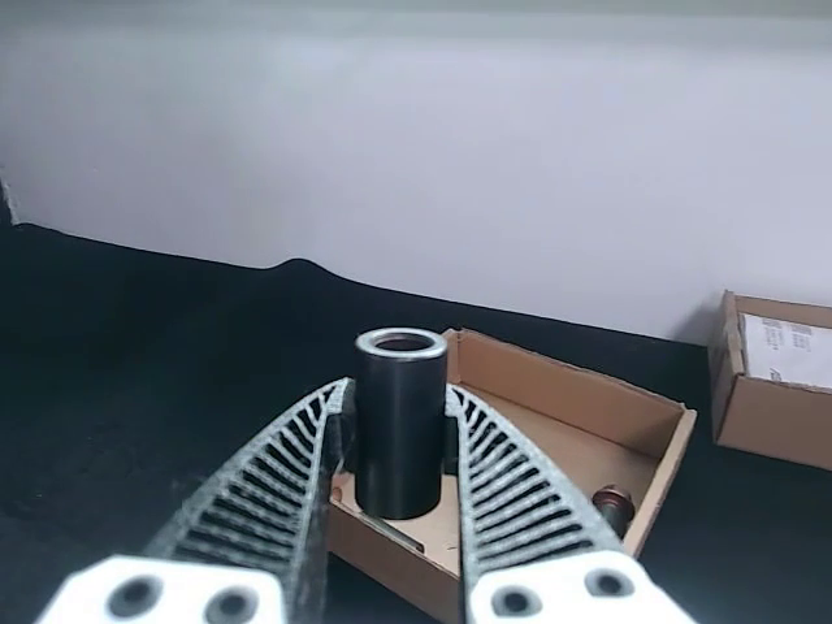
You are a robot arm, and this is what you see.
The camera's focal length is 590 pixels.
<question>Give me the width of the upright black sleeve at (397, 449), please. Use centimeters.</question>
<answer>1.9 cm wide.</answer>
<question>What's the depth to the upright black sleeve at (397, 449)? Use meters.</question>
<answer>0.120 m or so.</answer>
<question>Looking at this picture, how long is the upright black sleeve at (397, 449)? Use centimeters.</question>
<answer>It measures roughly 4.1 cm.</answer>
